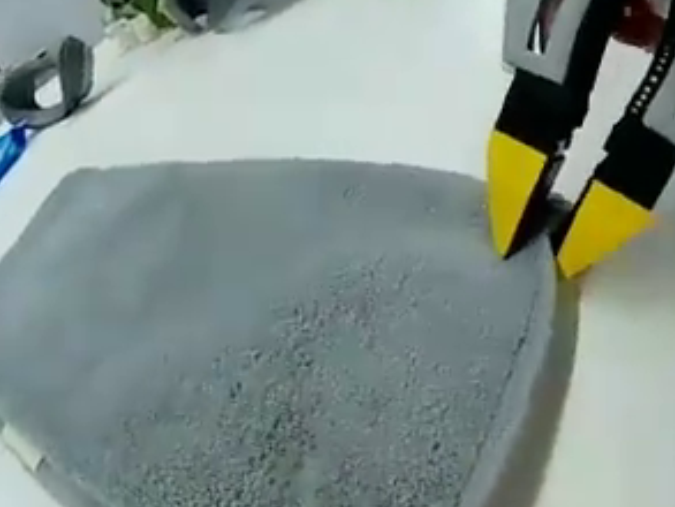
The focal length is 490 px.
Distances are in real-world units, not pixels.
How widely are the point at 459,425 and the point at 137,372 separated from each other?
0.398ft

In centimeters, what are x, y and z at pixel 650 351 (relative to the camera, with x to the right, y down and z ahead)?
(10.1, 2.9, 13.3)

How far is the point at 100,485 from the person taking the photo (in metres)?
0.14

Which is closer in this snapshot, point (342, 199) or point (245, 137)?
point (342, 199)

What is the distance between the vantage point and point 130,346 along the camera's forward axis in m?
0.18

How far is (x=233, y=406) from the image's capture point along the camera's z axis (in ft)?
0.49

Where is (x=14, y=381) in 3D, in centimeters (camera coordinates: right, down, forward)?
(-15.9, 5.2, 19.3)

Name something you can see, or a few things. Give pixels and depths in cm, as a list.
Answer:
- grey towel (266, 351): 16.3 cm
- broad white table (383, 54): 37.1 cm

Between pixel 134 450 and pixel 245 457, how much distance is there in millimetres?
45

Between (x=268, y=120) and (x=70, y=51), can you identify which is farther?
(x=70, y=51)

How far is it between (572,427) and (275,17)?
605 millimetres

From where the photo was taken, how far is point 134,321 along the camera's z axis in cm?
19.5

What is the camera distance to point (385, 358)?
0.484 feet

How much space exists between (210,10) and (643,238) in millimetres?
605

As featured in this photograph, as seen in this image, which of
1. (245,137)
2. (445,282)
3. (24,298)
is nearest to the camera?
(445,282)

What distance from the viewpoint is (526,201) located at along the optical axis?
158 mm

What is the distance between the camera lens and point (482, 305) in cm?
15.3

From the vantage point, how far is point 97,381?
176 mm
